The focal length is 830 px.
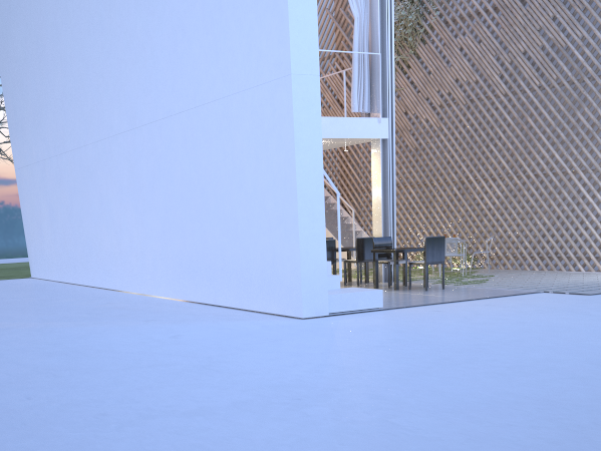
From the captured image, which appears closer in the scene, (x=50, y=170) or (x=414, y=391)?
(x=414, y=391)

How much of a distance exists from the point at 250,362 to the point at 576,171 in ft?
18.3

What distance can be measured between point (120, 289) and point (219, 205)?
2.60m

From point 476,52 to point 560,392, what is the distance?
7.04 meters

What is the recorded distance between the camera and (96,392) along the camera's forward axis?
320 centimetres

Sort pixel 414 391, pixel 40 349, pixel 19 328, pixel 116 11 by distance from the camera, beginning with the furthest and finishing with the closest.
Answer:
pixel 116 11 > pixel 19 328 > pixel 40 349 > pixel 414 391

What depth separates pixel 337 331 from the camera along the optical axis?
4.69 metres

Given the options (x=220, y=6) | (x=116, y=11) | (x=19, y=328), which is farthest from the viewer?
(x=116, y=11)

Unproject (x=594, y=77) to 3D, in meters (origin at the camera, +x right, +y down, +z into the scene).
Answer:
(2.64, -1.24, 8.27)

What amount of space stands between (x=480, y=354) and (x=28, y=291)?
22.1 feet

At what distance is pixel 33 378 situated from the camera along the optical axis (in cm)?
359

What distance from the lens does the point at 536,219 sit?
28.7ft

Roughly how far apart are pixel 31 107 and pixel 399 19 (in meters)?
4.34

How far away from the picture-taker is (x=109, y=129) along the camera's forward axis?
830cm

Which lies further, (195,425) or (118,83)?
(118,83)

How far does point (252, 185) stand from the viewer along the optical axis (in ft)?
19.2

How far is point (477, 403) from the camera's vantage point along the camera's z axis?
2.68 metres

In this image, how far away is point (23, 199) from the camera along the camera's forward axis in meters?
11.7

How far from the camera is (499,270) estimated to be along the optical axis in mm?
8924

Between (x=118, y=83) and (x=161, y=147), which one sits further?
(x=118, y=83)

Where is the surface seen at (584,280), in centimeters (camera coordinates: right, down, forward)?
(239, 45, 718)

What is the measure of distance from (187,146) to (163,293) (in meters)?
1.39

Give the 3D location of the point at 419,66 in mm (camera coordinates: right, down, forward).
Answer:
(1304, -1610, 10078)
